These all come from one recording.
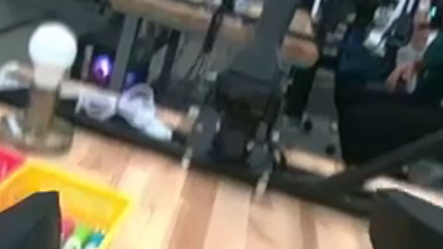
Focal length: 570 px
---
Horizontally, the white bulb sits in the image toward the left.
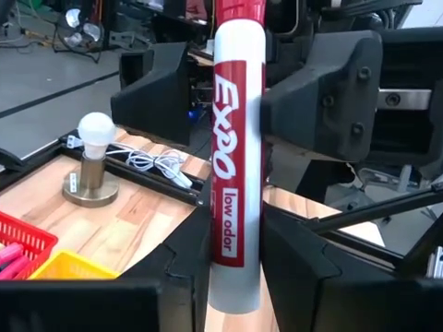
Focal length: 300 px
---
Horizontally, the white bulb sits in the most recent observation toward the left.
